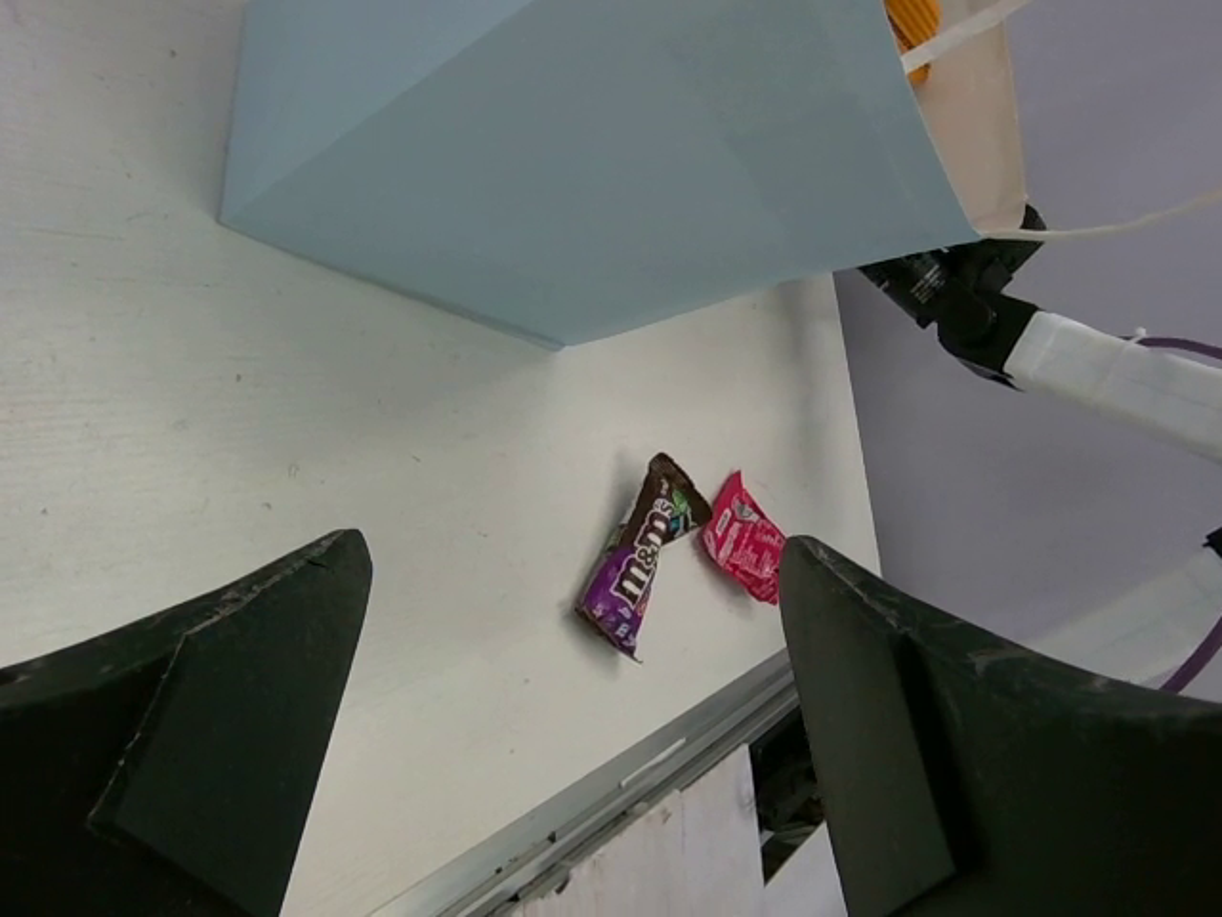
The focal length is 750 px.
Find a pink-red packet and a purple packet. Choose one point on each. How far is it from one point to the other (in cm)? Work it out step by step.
Pink-red packet: at (743, 539), depth ≈ 58.6 cm
Purple packet: at (646, 554), depth ≈ 46.5 cm
Gap in the image plane ≈ 8.4 cm
Depth gap = 58.6 - 46.5 = 12.1 cm
Distance = √(gap in the image plane² + depth gap²) = √(8.4² + 12.1²) = 14.7 cm
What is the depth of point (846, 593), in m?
0.11
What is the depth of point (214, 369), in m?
0.31
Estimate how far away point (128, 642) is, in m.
0.09
